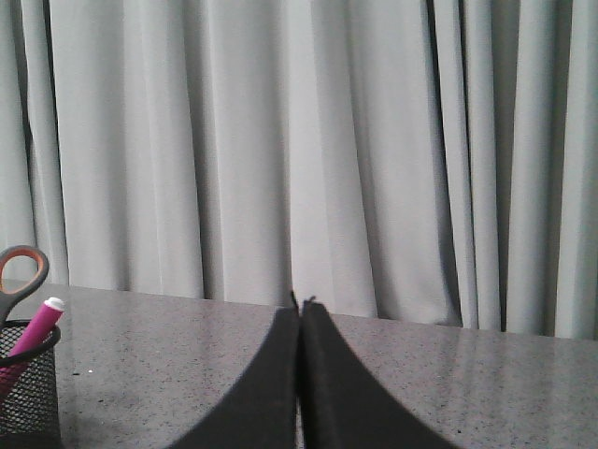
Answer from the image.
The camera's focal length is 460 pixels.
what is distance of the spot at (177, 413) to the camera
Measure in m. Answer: That's 0.407 meters.
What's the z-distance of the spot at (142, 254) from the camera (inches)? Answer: That's 32.6 inches.
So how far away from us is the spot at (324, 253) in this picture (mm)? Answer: The spot at (324, 253) sits about 680 millimeters away.
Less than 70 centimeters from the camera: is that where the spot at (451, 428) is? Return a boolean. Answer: true
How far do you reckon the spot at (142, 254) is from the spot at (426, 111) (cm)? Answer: Roughly 54.4 centimeters.
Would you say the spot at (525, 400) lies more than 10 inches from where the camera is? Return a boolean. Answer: true
